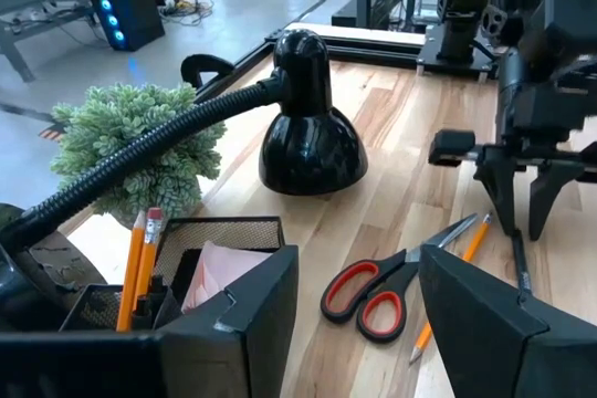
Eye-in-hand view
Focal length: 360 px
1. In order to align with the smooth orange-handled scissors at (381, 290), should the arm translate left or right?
right
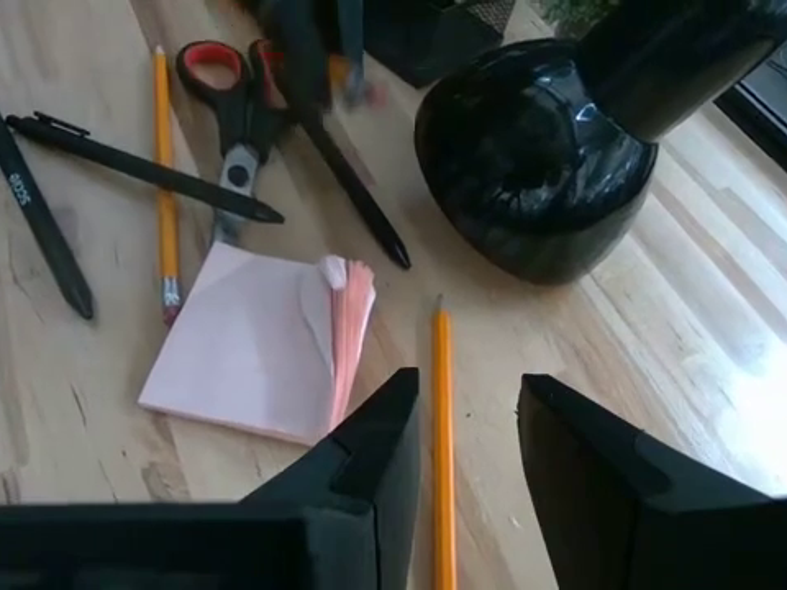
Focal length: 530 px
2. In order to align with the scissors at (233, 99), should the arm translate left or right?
left
